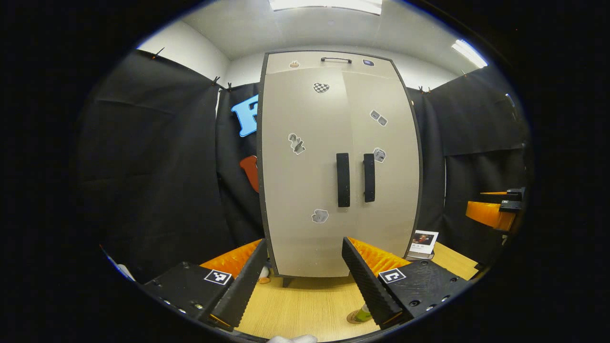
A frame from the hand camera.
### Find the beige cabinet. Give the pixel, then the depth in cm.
<333, 143>, 37.3 centimetres

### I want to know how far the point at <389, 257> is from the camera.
9.0 centimetres

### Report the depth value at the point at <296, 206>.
39.2 centimetres

